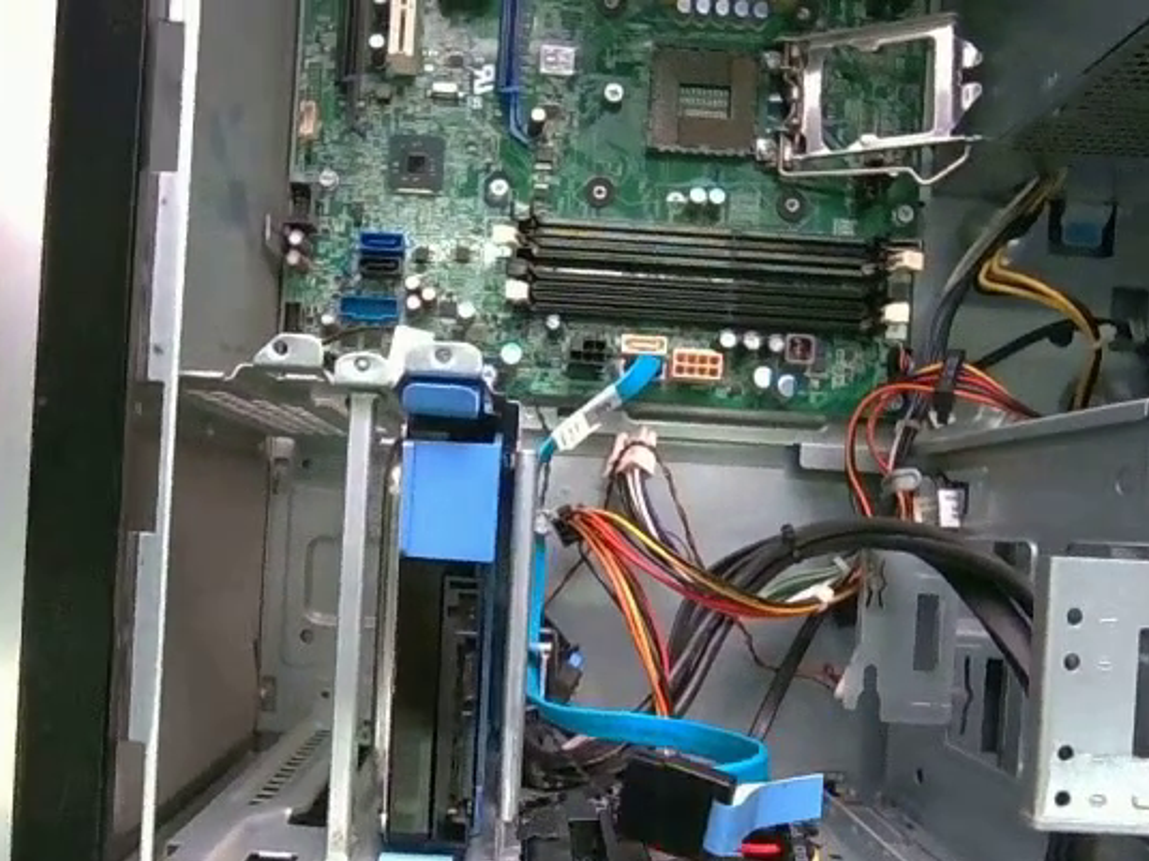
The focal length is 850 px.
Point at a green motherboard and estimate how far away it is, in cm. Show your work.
Position in the image: (534, 180)
Edges: (290, 207), (918, 207)
Span in pixels = 918 - 290 = 628 px
Actual span ≈ 24.8 cm
Depth = focal length * actual span / span in pixels = 850 * 24.8 / 628 = 33.6 cm
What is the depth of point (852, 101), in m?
0.335
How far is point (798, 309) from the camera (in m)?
0.330
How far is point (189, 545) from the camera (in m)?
0.257
